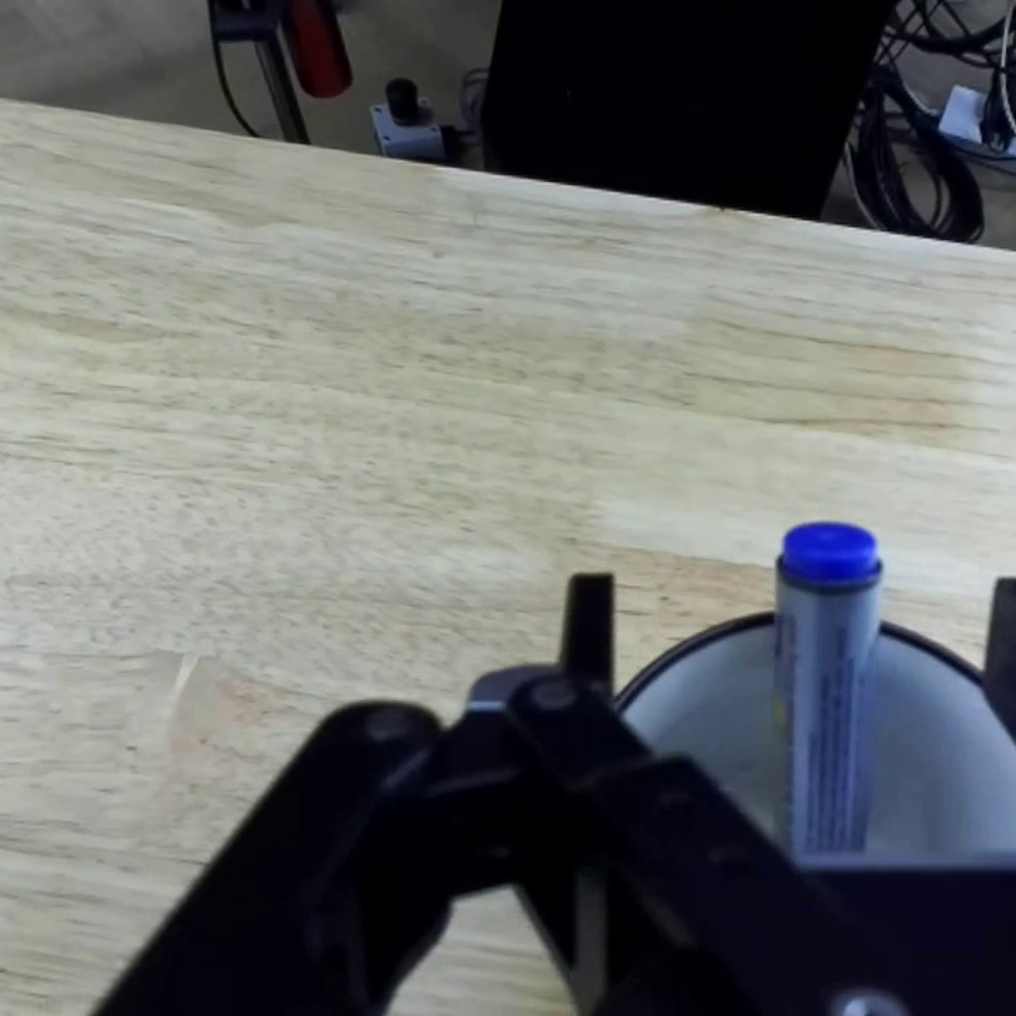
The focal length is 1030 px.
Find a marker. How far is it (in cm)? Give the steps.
Pixel: (826, 573)
Opposite edges: (775, 689), (869, 692)
Size in pixels = √((869 - 775)² + (692 - 689)²) = 94 px
True size ≈ 1.6 cm
Depth = focal length × true size / size in pixels = 1030 × 1.6 / 94 = 17.5 cm
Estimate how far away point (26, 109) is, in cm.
36.2
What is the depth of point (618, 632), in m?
0.289
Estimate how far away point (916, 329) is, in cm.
34.7
